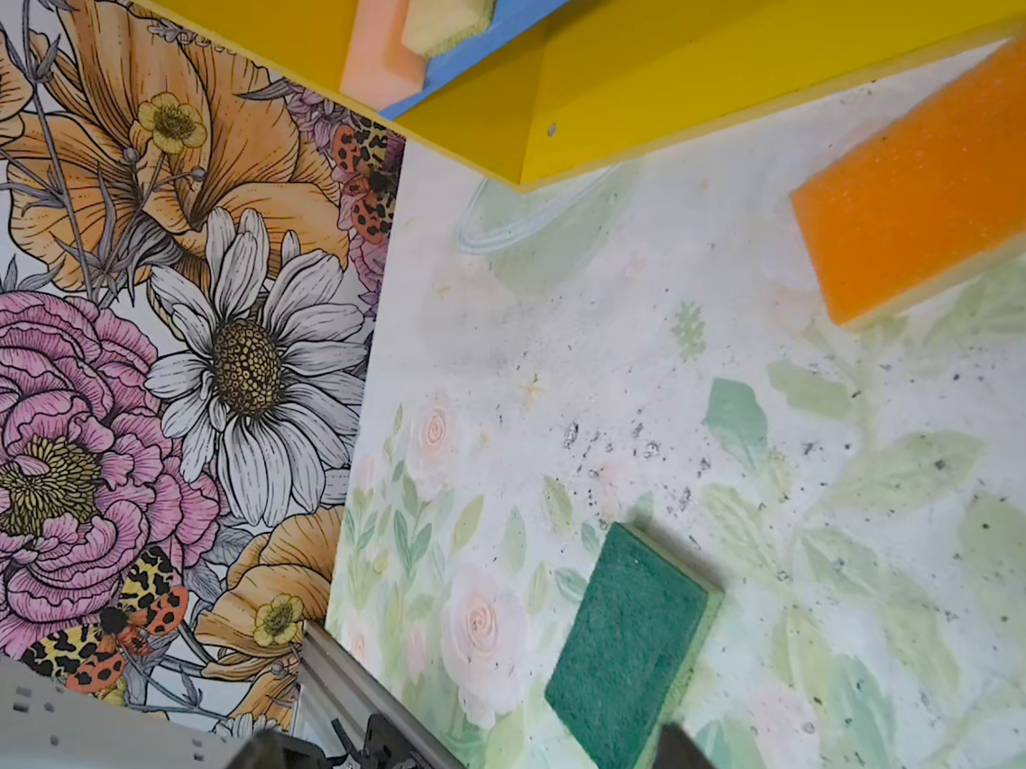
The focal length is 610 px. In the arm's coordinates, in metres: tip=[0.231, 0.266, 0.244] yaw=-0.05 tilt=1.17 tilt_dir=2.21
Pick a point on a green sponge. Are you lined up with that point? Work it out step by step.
Green sponge: pixel (647, 609)
Going straight down, the gripper lands at: (992, 685)
Error right in the image ≈ -0.137 m
Error up in the image ≈ 0.027 m
Image right, in the arm's axes = (cos(yaw), sin(yaw)) = (cos(-0.05), sin(-0.05)) = (0.999, -0.050)
Image up, in the arm's axes = (-sin(yaw), cos(yaw)) = (0.050, 0.999)
Move = error right × image right + error up × image up = -0.137 × (0.999, -0.050) + 0.027 × (0.050, 0.999) = (-0.136, 0.034) m
Target = tip + move = (0.231, 0.266) + (-0.136, 0.034) = (0.095, 0.300) m
Length of the move = √((-0.136)² + 0.034²) = 0.140 m
Lined up (within 0.02 m)? 0.140 ≥ 0.02, so no
